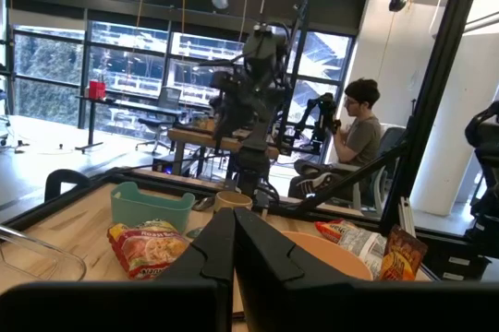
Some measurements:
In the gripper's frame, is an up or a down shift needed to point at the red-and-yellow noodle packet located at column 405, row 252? Down
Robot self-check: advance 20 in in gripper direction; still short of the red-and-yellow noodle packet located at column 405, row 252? No
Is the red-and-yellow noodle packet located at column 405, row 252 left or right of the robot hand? Right
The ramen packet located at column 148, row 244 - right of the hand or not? No
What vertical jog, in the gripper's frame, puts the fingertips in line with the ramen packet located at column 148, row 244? 18.8 cm down
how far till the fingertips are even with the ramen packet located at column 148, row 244 ~26.3 cm
